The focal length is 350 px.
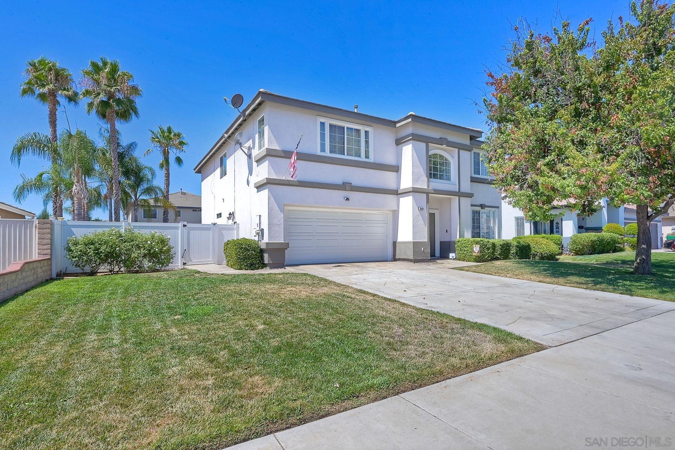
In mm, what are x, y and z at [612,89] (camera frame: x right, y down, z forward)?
(7687, -3778, 9781)

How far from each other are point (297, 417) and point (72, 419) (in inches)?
72.5

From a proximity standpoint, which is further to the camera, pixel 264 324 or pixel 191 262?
pixel 191 262

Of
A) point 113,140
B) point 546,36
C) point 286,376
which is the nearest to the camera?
point 286,376

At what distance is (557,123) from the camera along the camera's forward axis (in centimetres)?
1017

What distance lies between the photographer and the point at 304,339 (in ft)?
16.1

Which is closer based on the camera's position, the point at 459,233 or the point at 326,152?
the point at 326,152

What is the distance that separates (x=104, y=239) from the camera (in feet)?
37.7

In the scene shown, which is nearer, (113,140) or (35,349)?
(35,349)

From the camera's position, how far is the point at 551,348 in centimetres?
488

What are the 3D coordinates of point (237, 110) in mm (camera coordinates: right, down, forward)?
(-4555, -5205, 15953)

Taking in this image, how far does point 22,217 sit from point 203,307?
19.2 m

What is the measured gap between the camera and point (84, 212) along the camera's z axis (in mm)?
23875

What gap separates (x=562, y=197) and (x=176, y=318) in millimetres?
9990

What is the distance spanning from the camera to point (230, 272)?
12.3m

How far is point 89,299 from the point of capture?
7363mm

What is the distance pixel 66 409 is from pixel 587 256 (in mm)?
21954

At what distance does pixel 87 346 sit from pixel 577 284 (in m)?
11.6

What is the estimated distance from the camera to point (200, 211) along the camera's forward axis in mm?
38625

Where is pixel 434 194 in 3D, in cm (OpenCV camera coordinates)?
(477, -152, 1717)

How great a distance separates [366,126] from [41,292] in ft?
42.6

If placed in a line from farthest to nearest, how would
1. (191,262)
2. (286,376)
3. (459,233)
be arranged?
(459,233) → (191,262) → (286,376)

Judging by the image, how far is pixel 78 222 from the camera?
11898 mm
